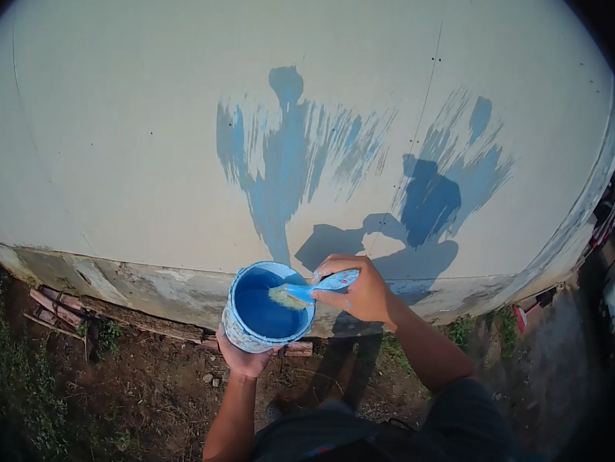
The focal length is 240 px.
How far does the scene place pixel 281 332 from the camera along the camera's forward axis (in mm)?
485

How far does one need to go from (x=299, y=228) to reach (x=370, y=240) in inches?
9.49

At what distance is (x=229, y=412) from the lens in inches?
13.61

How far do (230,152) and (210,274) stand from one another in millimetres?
556

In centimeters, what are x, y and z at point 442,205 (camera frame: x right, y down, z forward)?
(42.8, -8.2, 65.9)

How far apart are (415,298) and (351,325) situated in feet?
1.485

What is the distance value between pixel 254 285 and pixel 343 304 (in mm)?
217

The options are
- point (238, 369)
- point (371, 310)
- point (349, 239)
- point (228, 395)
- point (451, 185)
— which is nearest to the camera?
point (371, 310)

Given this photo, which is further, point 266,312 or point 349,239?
point 349,239

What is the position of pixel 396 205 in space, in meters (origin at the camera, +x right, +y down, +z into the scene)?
(0.262, -0.075, 0.662)

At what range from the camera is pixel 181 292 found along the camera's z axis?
3.225 ft

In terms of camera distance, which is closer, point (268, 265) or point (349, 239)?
point (268, 265)

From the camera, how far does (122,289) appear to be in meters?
1.027

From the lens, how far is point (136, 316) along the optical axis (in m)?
1.208

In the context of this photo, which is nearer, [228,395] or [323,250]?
[228,395]

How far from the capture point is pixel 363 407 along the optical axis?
1.139 metres

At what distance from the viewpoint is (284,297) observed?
0.412 m

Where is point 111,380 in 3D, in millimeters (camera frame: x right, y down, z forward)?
(-1369, 1061, 973)

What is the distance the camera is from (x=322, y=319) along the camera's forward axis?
1222mm

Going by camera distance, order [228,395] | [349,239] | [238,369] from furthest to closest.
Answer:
[349,239]
[238,369]
[228,395]

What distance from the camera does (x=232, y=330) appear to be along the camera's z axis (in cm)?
40.8

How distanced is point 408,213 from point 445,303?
2.858 feet

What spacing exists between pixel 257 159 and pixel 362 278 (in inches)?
14.86
